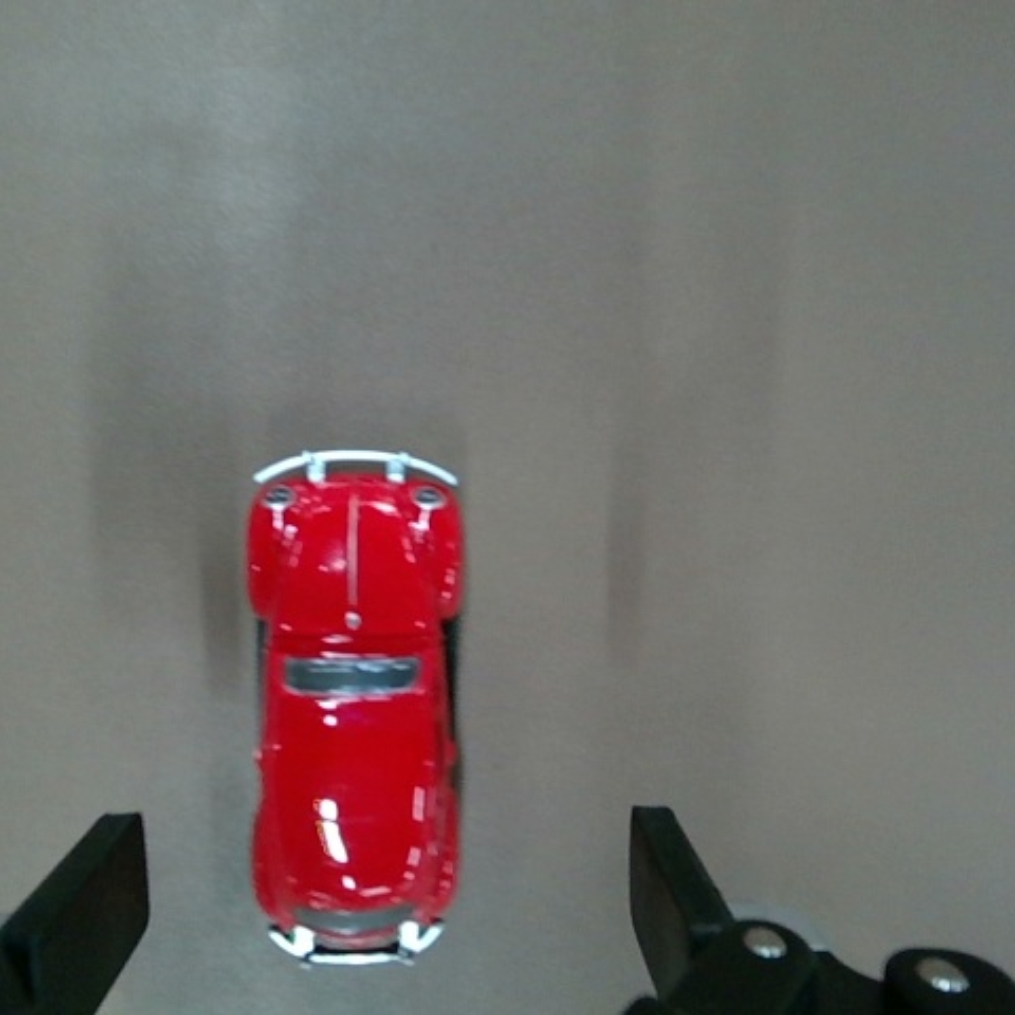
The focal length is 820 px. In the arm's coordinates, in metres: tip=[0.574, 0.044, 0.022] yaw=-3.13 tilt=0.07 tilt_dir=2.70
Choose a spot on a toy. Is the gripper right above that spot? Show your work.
Toy: pixel (356, 720)
Where the gripper would land: (392, 824)
Offset right in the picture ~ -0.007 m
Offset up in the picture ~ 0.022 m
Picture right, in the arm's axes = (cos(yaw), sin(yaw)) = (cos(-3.13), sin(-3.13)) = (-1.000, -0.012)
Picture up, in the arm's axes = (-sin(yaw), cos(yaw)) = (0.012, -1.000)
Move = offset right * picture right + offset up * picture up = -0.007 * (-1.000, -0.012) + 0.022 * (0.012, -1.000) = (0.007, -0.022) m
Goal = tip + move = (0.574, 0.044) + (0.007, -0.022) = (0.581, 0.022) m
Distance to move = sqrt(0.007**2 + (-0.022)**2) = 0.023 m
Lined up (within 0.02 m)? 0.023 >= 0.02, so no
